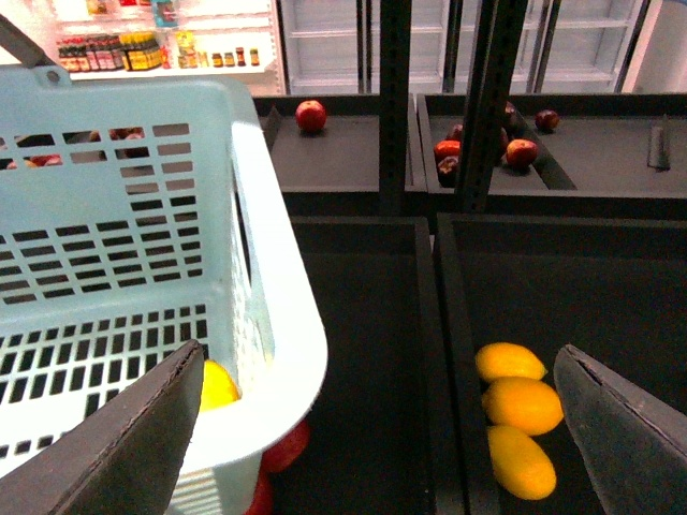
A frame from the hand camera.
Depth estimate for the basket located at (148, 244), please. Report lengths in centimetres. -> About 35.7 centimetres
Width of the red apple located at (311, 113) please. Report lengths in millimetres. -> About 96 millimetres
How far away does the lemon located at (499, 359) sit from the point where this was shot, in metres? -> About 0.550 metres
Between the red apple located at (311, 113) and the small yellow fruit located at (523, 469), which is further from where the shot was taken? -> The red apple
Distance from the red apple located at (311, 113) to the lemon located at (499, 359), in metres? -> About 1.043 metres
